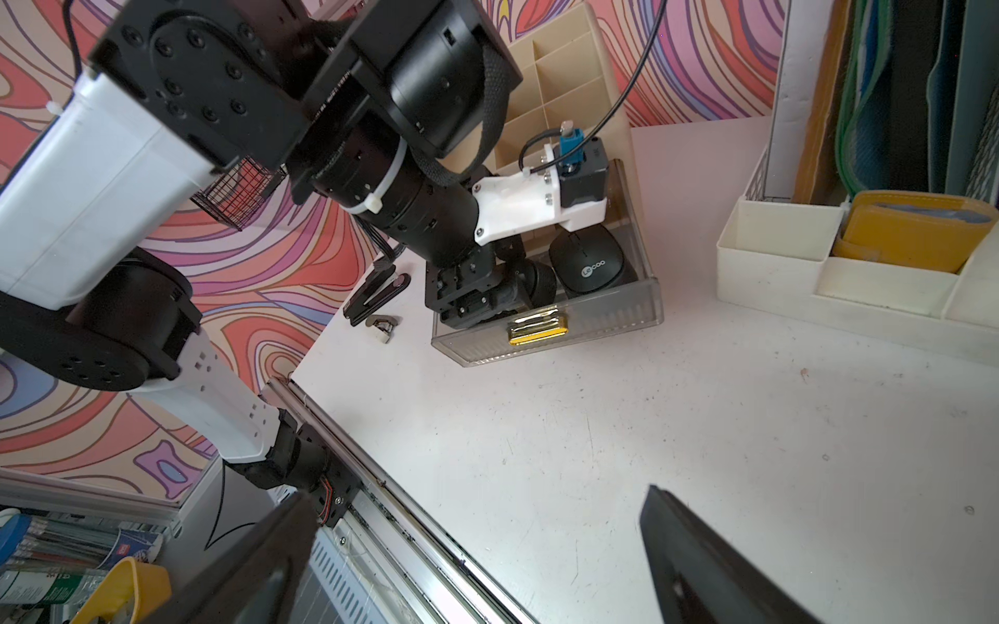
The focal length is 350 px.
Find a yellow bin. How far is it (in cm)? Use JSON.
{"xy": [137, 579], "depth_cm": 53.8}
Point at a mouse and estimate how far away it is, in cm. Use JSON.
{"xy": [591, 265], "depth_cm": 30.3}
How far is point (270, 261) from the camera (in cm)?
73.1
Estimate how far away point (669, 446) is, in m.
0.371
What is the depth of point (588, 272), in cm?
30.2
